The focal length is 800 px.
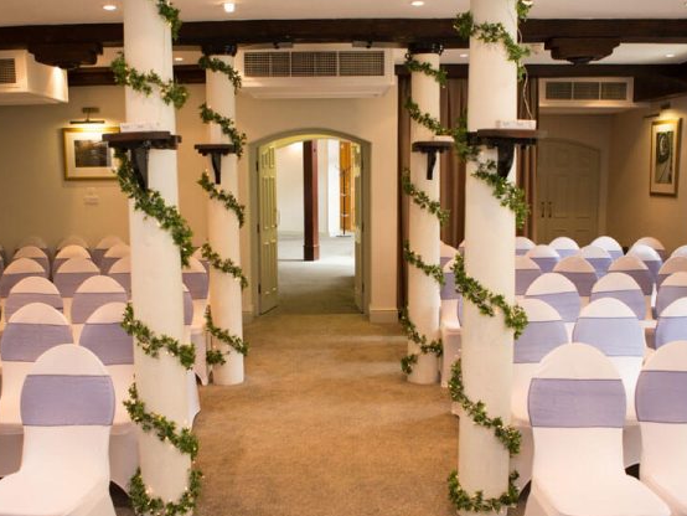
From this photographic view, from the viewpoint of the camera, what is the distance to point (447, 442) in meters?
6.00

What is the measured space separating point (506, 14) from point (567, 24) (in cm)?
368

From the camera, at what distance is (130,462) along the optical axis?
4816mm

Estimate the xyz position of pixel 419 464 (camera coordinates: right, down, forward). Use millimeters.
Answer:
(533, 1447, 5559)

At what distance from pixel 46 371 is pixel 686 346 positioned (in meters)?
3.29

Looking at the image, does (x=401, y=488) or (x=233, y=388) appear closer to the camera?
(x=401, y=488)

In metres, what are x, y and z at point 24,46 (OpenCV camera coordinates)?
(-3.15, -2.08, 7.81)

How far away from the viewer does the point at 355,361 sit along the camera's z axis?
27.8ft

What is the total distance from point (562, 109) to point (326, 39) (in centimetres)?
571

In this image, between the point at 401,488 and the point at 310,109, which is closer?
the point at 401,488

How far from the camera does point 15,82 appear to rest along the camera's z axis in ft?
28.4

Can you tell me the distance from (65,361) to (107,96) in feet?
26.4

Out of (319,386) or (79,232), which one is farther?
(79,232)

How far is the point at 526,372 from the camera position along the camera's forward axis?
17.7ft

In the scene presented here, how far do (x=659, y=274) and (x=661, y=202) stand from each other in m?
4.35

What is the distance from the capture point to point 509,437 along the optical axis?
15.3 ft

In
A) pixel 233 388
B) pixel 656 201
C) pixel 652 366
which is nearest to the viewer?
pixel 652 366

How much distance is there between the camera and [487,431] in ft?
15.4

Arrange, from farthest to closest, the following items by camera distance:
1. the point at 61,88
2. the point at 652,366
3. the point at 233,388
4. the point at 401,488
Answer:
1. the point at 61,88
2. the point at 233,388
3. the point at 401,488
4. the point at 652,366

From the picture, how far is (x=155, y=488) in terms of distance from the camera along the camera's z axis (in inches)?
185

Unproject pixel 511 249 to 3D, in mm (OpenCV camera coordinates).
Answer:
(980, -46, 4680)

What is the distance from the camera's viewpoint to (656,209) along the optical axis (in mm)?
12056

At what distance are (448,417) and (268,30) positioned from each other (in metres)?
3.90
